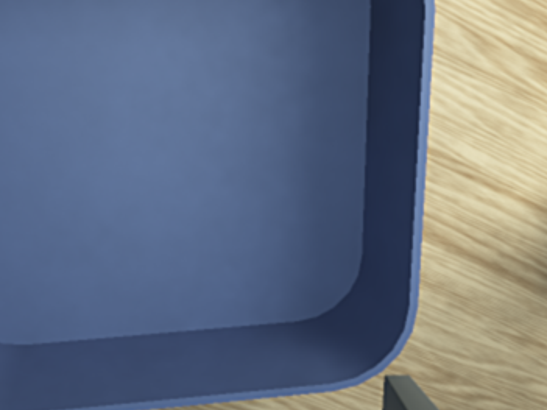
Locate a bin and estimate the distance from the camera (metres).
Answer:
(150, 151), 0.433 metres

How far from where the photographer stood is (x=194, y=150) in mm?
440

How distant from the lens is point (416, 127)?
1.273 feet

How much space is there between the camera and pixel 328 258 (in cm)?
48.8

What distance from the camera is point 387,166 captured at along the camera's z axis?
43.4 cm

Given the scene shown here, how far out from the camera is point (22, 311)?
0.447 meters

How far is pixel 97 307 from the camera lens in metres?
0.459

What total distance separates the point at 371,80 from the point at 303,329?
18.1cm

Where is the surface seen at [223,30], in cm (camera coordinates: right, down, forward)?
(-3.2, -11.2, 41.9)

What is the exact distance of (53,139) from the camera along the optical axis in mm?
416

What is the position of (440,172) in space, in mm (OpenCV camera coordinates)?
(117, -24, 491)

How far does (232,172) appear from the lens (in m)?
0.451
